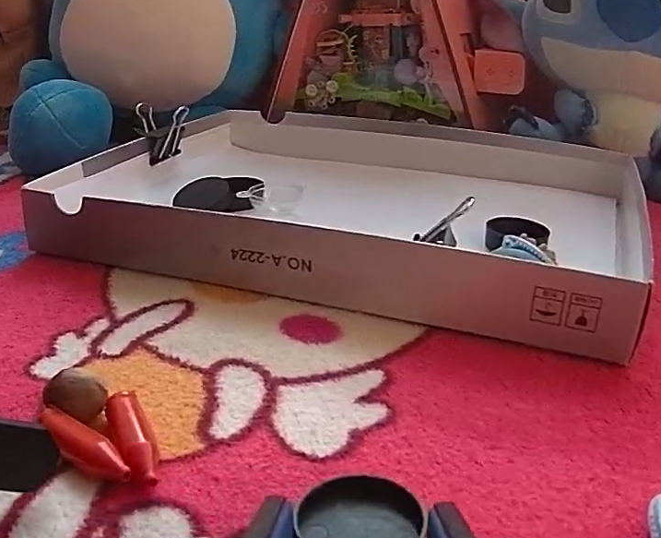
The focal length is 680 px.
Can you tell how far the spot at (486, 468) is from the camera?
0.198 m.
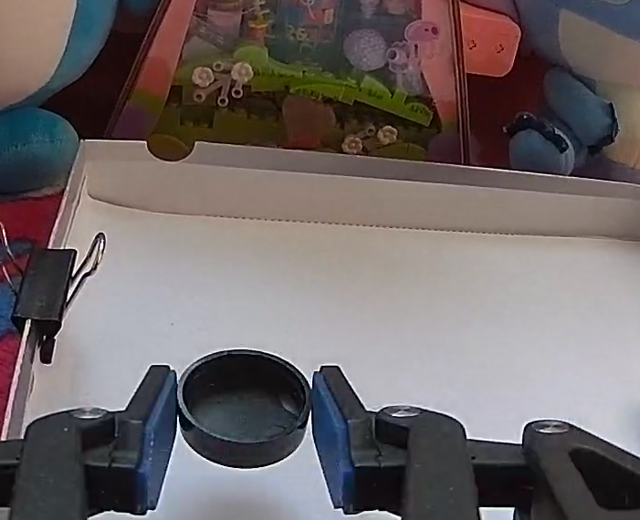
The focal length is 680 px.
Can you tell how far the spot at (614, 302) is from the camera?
0.301 m.
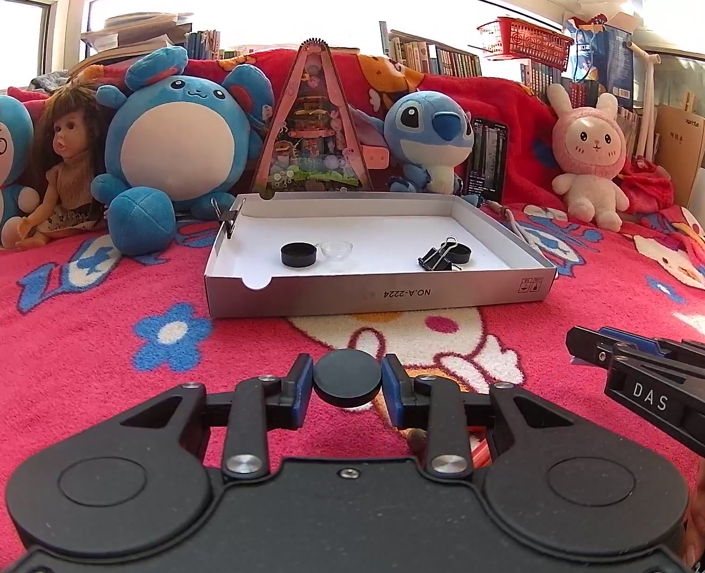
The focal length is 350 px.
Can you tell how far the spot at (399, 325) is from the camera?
0.257 m.
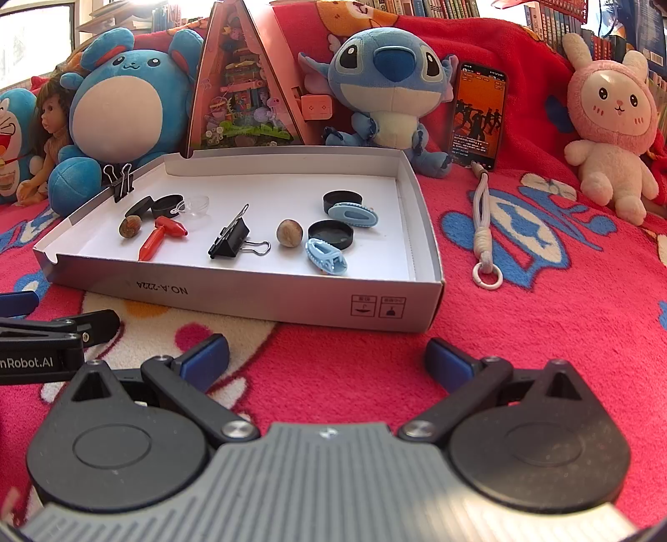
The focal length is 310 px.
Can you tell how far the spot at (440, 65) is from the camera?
0.311 m.
